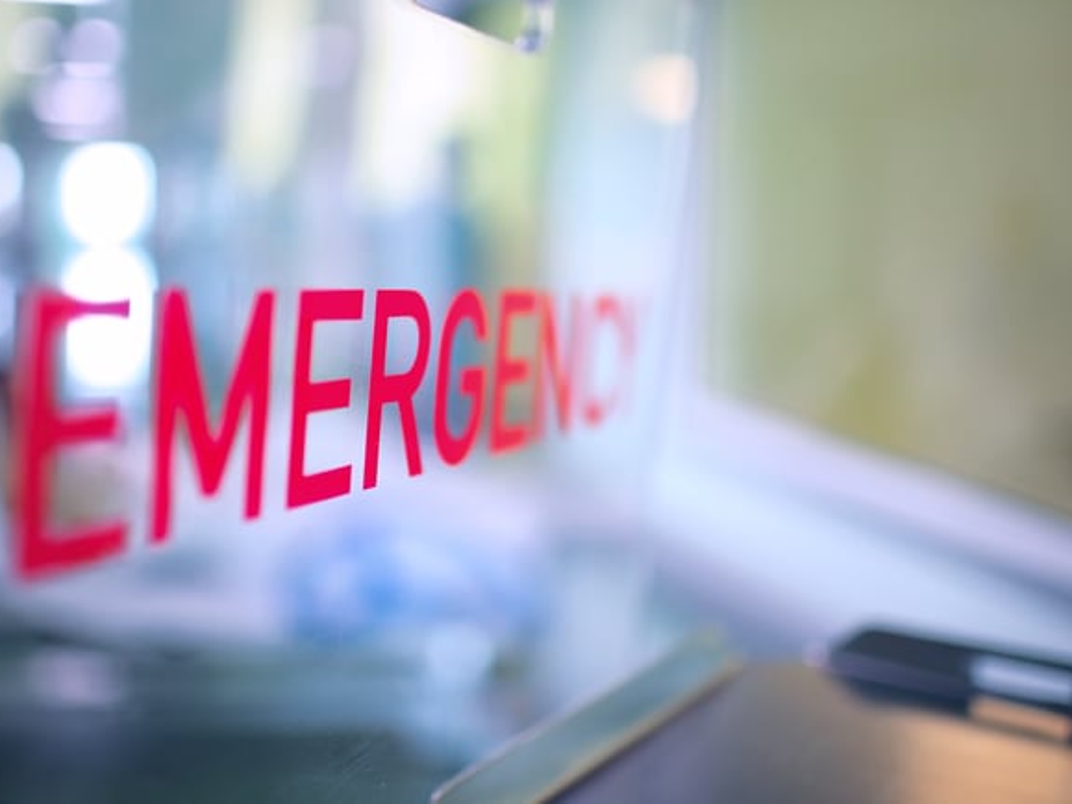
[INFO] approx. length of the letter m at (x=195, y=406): 93 millimetres.
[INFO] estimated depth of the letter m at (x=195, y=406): 700 millimetres.
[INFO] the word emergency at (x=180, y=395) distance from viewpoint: 694 millimetres.
